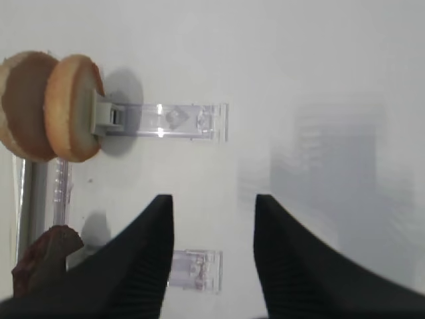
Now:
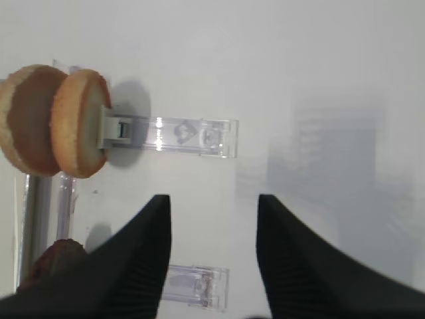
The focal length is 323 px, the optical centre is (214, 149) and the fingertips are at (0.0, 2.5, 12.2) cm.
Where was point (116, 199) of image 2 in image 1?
[111, 187]
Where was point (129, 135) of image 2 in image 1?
[122, 122]
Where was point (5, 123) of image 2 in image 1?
[1, 105]
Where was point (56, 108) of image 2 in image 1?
[49, 91]
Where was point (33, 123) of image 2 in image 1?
[28, 107]
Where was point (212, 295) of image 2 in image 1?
[206, 277]
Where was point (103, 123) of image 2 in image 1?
[96, 108]
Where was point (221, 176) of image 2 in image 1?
[213, 160]
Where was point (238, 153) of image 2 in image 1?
[228, 136]
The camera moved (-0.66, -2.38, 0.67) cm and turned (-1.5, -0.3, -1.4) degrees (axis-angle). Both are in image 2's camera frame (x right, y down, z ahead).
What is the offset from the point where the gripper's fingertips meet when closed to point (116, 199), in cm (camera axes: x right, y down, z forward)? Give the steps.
In image 1: (111, 187)
Lens distortion: small
Corrected for the turn = (111, 187) rotated by (1.5, 0.3, 1.4) degrees = (112, 176)
Shift in y = 176 - 199 = -23 px
Pixels from centre = 176 - 149 = 27 px
Depth = (focal length * move down - pixels from centre * move ahead) / shift = (323 * (-2.38) - 27 * 0.67) / (-23) = (-768.74 - 18.09) / (-23) = -786.83 / (-23) = 34.2 cm
Right of the camera = (x - centre x) * depth / focal length = (116 - 214) * 34.2 / 323 = -10.4 cm
Down from the camera = (y - centre y) * depth / focal length = (199 - 149) * 34.2 / 323 = 5.3 cm
Offset = (right, down, depth) - fingertips = (-10.4, 5.3, 34.2) - (0.0, 2.5, 12.2) = (-10.4, 2.8, 22.0) cm
Would closing now pinch that exact spot? no
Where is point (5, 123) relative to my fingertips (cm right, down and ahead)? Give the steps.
In image 1: (1, 105)
Lens distortion: small
Corrected for the turn = (1, 105) rotated by (1.5, 0.3, 1.4) degrees = (4, 91)
Shift in y = 91 - 123 = -32 px
Pixels from centre = 91 - 149 = -58 px
Depth = (focal length * move down - pixels from centre * move ahead) / shift = (323 * (-2.38) - (-58) * 0.67) / (-32) = (-768.74 - (-38.86)) / (-32) = -729.88 / (-32) = 22.8 cm
Right of the camera ~ -14.6 cm
Down from the camera ~ -1.8 cm
Offset = (right, down, depth) - fingertips = (-14.6, -1.8, 22.8) - (0.0, 2.5, 12.2) = (-14.6, -4.3, 10.6) cm
Would closing now pinch that exact spot? no
